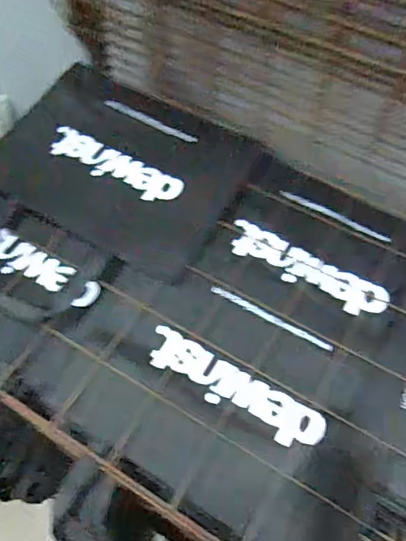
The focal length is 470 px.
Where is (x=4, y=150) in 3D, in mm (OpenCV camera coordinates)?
(-405, -244, 949)

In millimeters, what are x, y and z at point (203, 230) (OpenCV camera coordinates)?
(0, -72, 854)

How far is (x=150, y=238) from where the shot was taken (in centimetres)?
85.2

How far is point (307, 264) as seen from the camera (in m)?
0.841

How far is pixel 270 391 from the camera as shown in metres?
0.705

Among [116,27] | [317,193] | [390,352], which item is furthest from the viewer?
[116,27]

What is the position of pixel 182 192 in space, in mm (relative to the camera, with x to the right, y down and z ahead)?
(-40, -148, 895)

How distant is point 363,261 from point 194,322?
333 mm

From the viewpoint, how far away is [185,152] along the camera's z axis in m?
0.940

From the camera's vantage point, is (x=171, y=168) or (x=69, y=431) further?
(x=171, y=168)

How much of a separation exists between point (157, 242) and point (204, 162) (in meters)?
0.196

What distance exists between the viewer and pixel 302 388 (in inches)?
27.84

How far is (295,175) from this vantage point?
2.938ft

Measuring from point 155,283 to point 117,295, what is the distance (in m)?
0.068

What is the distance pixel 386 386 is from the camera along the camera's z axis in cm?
70.9

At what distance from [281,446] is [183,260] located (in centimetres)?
34.7

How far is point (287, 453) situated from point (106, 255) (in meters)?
0.447

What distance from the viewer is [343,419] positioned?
2.241ft

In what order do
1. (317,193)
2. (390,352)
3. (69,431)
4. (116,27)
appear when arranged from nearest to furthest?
(69,431) < (390,352) < (317,193) < (116,27)

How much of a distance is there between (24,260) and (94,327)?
20.0cm

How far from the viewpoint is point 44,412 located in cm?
69.3
